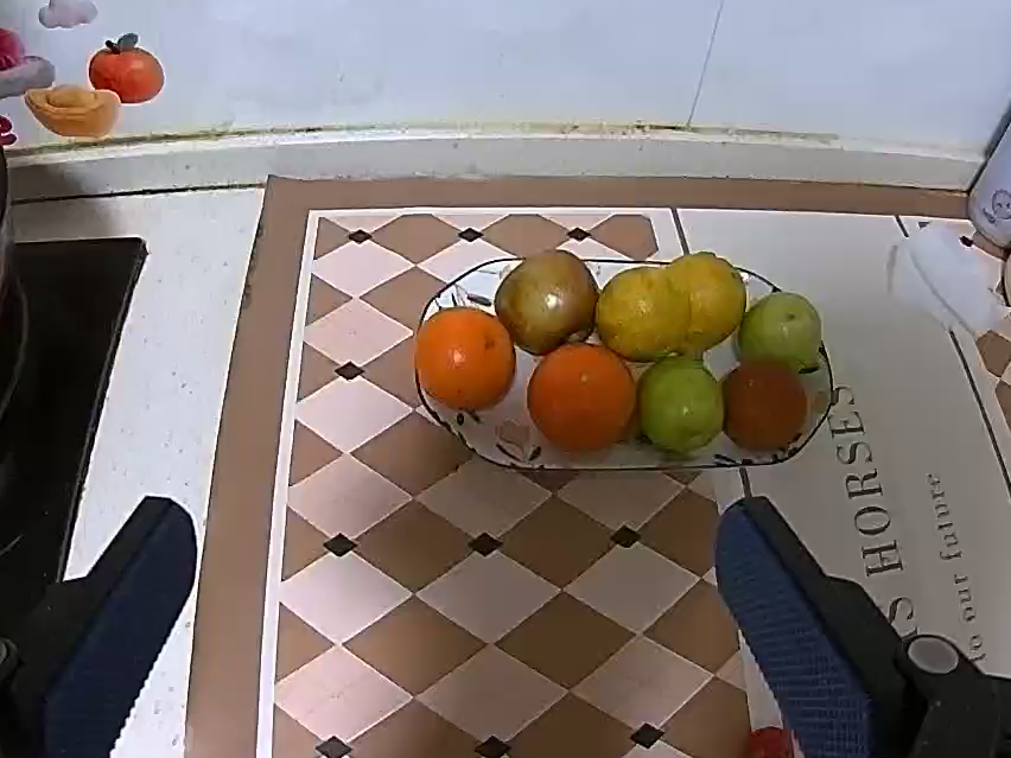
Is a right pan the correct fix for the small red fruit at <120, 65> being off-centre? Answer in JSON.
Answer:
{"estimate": "no"}
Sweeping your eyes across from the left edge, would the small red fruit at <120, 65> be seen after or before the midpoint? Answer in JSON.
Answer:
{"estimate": "before"}
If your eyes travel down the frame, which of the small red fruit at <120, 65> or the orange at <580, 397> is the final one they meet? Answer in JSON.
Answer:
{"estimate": "the orange"}
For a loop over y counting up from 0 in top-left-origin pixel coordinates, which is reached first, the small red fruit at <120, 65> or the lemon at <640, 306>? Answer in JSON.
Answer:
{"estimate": "the small red fruit"}
